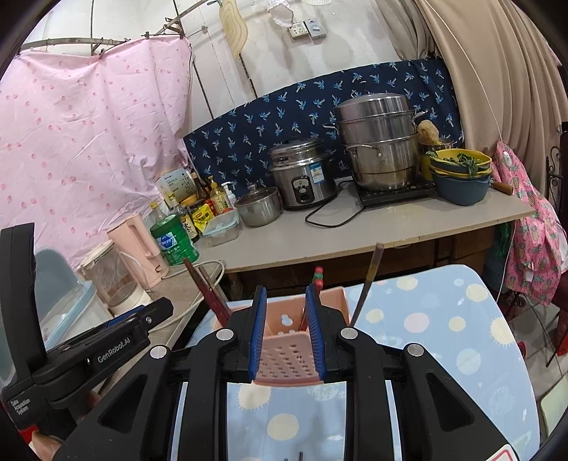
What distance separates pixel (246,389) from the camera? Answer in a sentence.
Its depth is about 0.318m.
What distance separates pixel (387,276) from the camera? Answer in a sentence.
Its depth is about 0.685m.
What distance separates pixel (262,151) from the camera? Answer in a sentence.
Its depth is about 1.055m.
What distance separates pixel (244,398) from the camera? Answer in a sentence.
Its depth is about 0.302m.
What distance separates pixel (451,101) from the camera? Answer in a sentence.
Its depth is about 0.628m.
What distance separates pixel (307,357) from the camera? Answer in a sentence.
Its depth is about 0.264m.
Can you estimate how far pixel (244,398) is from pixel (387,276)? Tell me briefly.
0.587m
